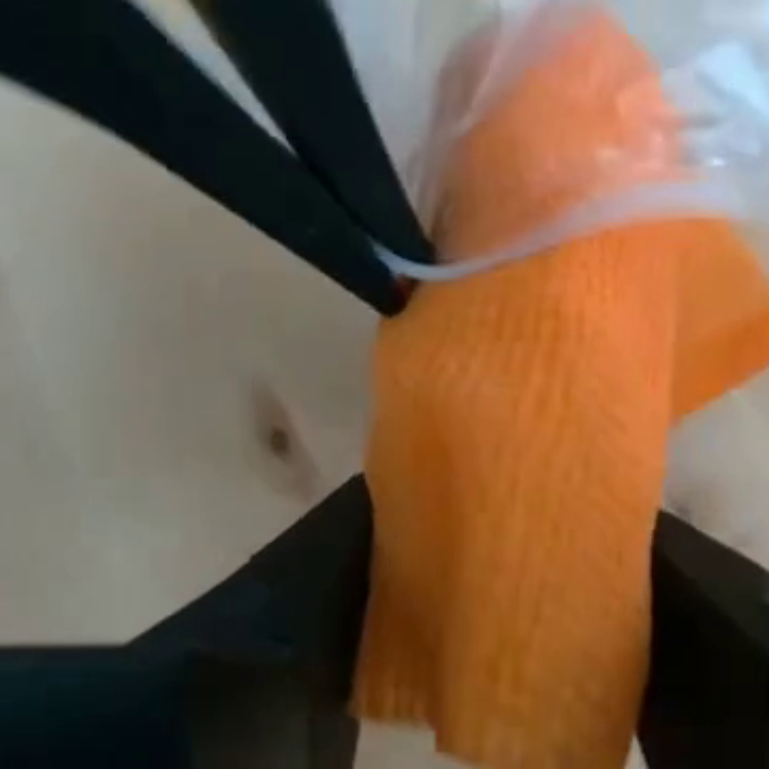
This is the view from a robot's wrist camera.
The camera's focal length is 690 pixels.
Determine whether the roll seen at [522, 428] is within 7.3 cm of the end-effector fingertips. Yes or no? yes
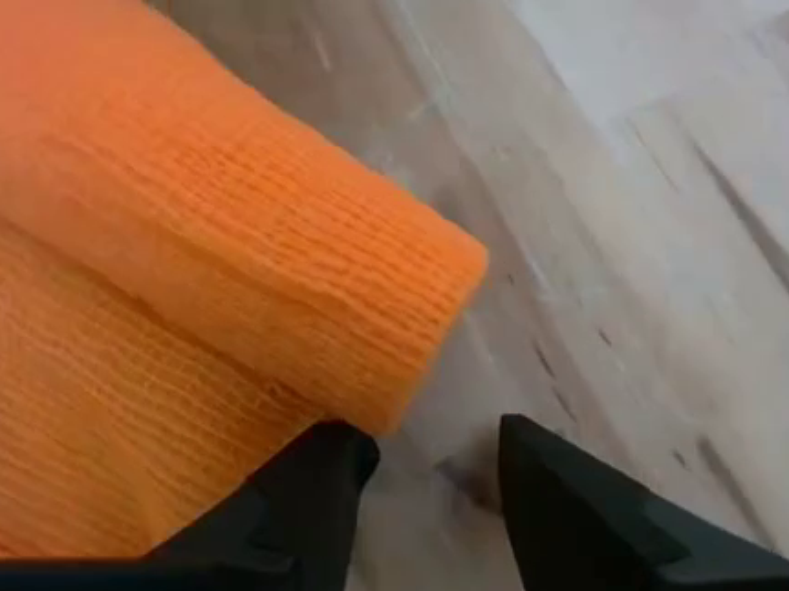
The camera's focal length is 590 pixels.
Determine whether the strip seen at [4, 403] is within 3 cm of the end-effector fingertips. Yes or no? no
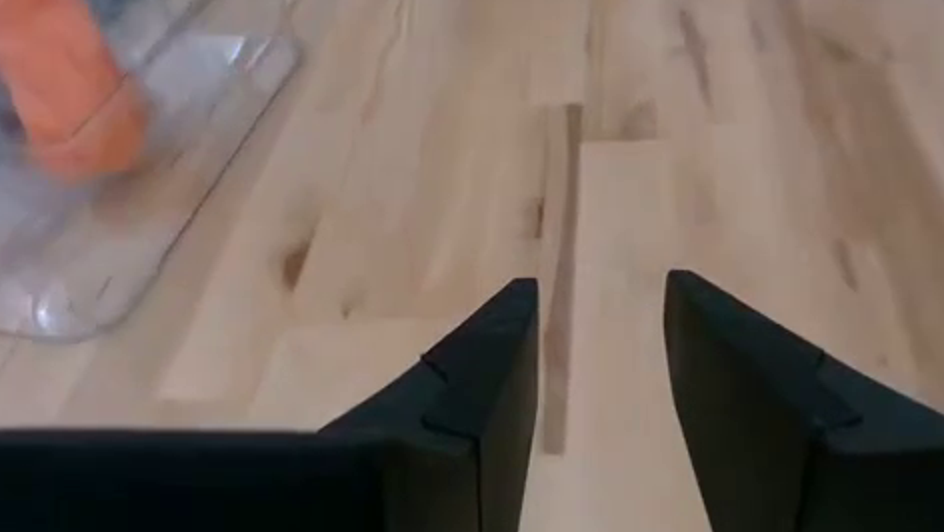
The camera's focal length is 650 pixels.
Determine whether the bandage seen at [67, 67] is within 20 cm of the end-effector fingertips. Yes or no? no
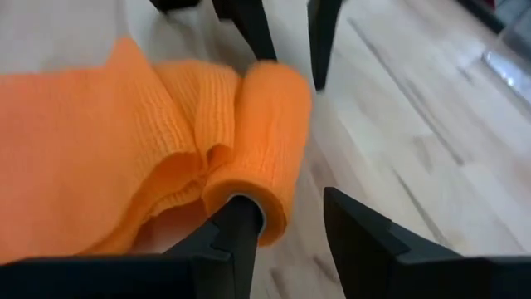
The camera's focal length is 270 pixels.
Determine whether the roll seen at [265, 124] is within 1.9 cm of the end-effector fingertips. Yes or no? no
